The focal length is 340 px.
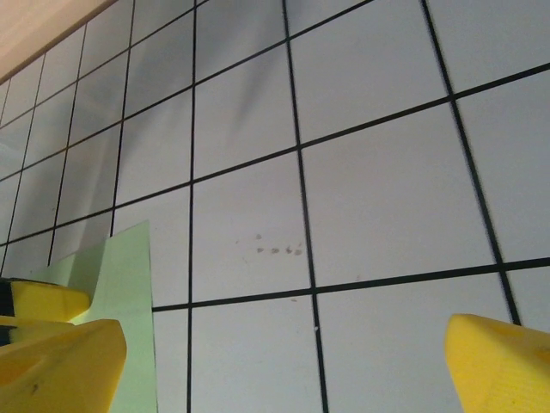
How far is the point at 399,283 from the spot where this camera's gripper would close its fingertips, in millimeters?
114

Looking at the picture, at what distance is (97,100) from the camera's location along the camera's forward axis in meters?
0.401

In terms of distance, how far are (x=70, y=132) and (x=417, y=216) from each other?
1.352ft

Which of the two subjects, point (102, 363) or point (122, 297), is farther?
point (122, 297)

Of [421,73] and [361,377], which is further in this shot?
[421,73]

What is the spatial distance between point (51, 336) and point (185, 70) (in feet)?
0.997

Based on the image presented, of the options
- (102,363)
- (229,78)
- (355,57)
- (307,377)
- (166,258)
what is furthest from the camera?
(229,78)

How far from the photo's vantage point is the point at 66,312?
0.300 m

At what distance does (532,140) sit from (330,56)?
14.2 cm

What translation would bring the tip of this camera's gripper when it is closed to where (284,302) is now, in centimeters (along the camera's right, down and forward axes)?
(0.4, 2.4, 12.3)

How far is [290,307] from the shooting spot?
0.213 meters

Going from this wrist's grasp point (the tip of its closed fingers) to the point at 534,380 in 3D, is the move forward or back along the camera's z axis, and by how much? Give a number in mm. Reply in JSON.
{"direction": "back", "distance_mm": 31}

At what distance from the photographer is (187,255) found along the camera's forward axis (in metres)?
0.266

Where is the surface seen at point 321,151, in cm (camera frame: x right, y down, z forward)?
(3.2, -4.0, 23.2)

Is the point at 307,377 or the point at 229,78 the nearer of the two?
the point at 307,377

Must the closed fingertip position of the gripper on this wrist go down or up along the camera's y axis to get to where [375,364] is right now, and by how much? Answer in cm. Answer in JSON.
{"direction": "down", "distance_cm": 4.8}

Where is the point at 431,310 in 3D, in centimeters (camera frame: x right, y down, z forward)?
(8.1, 5.2, 17.5)

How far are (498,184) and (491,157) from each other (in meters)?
0.015

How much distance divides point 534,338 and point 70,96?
51.9 cm

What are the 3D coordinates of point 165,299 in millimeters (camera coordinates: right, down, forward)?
(-86, 70, 265)

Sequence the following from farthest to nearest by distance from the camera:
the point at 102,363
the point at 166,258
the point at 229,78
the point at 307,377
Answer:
the point at 229,78
the point at 166,258
the point at 307,377
the point at 102,363

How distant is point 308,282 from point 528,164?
13.4cm

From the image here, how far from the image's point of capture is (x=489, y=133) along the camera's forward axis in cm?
18.4

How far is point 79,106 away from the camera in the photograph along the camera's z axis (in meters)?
0.418

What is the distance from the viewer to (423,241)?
186mm

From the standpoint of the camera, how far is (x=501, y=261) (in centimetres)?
16.6

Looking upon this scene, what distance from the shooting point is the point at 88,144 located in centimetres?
38.5
